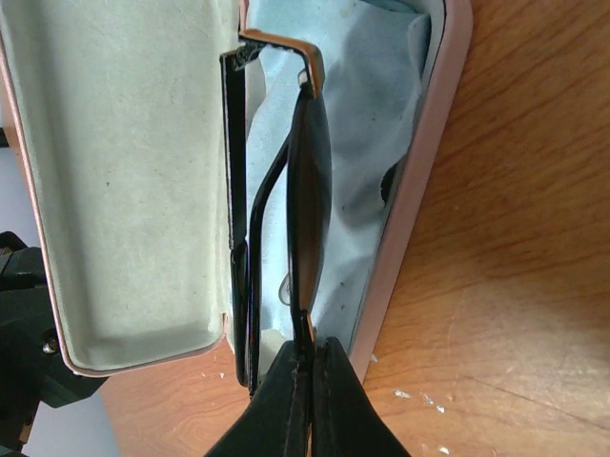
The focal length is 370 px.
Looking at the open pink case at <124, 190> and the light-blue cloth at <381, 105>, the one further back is the open pink case.
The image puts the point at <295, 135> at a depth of 8.4 centimeters.
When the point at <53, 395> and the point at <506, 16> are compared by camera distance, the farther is the point at <53, 395>.
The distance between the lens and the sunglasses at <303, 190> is 8.6 centimeters.
